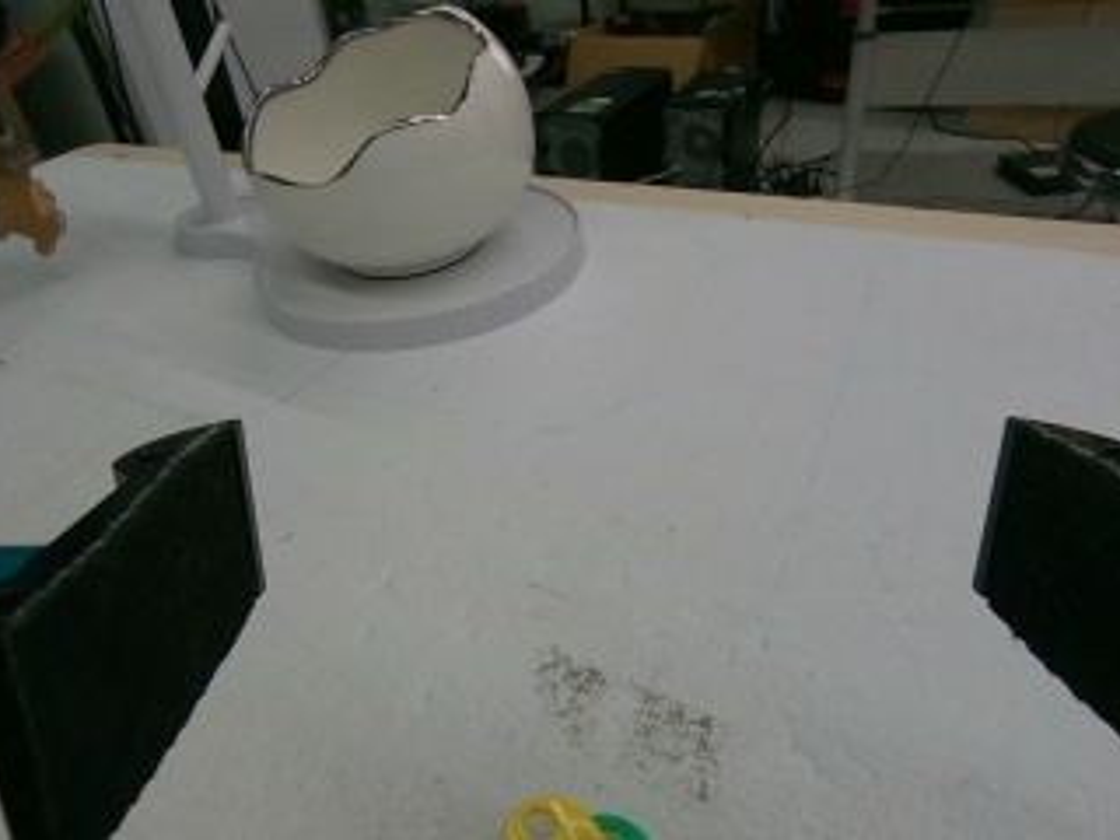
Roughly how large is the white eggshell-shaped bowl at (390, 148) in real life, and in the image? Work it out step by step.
Actual size ~ 12.2 cm
Edges: (281, 230), (515, 71)
Size in the image = sqrt((515 - 281)**2 + (230 - 71)**2) = 283 px
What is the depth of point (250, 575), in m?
0.09
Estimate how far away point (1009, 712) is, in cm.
17.5
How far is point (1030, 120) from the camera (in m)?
2.08
